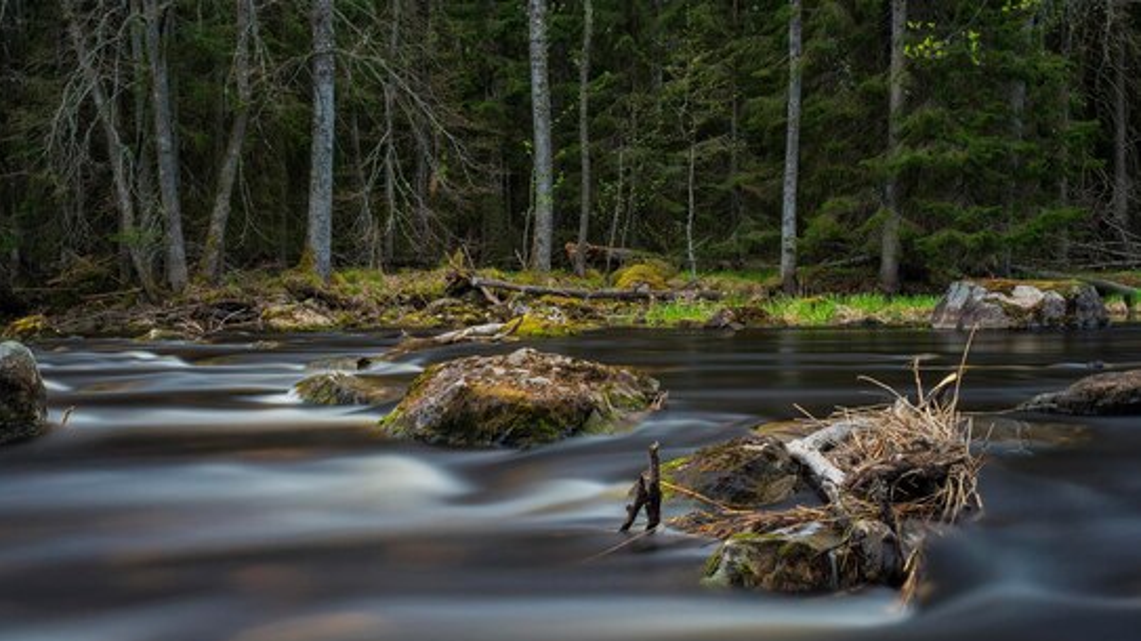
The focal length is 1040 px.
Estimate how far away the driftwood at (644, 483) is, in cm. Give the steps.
Edge pixels: (655, 442), (626, 532)
True size ~ 32.5 cm
Apparent size = sqrt((655 - 626)**2 + (532 - 442)**2) = 95 px
Depth = focal length * true size / apparent size = 1040 * 32.5 / 95 = 355.8 cm
